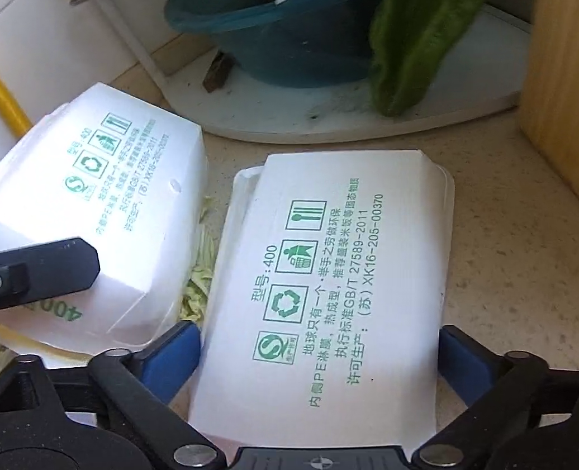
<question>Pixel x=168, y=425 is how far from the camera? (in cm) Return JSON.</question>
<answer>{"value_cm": 6.5}</answer>
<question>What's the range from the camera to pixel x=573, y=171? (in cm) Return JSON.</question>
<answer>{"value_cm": 15.4}</answer>
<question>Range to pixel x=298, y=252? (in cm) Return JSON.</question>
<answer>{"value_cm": 12.7}</answer>
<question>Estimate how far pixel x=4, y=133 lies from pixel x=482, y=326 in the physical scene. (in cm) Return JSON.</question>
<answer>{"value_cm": 41.2}</answer>
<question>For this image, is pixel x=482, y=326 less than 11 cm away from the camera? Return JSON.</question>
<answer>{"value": false}</answer>
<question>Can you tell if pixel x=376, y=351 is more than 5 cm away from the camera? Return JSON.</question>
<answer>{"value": true}</answer>
